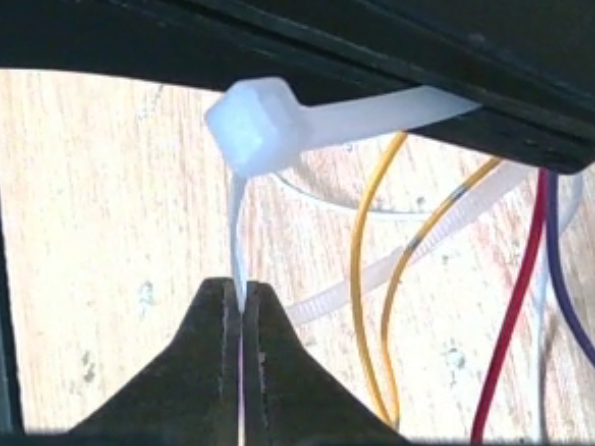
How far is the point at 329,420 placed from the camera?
0.08 metres

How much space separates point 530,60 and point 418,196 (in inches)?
4.44

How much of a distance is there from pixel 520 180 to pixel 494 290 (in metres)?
0.03

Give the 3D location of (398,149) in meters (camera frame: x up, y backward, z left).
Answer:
(0.019, -0.208, -0.026)

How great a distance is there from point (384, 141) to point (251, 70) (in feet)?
0.38

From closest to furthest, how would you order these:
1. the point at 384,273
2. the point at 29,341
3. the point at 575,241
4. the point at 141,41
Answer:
the point at 141,41
the point at 575,241
the point at 384,273
the point at 29,341

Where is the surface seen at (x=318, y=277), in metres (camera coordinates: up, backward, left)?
(-0.015, -0.223, -0.006)

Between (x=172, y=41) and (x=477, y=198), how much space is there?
0.12 meters

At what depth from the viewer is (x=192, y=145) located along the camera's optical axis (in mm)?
255

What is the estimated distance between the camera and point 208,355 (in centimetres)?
10.4

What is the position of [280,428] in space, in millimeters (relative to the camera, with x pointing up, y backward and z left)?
(-21, -81, 2)

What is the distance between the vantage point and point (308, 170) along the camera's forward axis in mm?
226

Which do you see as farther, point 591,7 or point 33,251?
point 33,251

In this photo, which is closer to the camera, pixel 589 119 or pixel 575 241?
pixel 589 119

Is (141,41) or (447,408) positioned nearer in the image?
(141,41)

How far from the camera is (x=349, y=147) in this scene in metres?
0.22

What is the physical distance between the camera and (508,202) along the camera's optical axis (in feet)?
0.62

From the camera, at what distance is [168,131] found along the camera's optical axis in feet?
0.86

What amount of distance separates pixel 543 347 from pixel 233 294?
0.277 ft

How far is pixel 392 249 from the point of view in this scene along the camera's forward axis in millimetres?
209

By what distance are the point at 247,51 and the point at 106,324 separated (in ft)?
0.66

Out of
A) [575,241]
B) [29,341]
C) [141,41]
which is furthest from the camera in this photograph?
[29,341]

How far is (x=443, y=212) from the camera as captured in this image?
0.20 metres
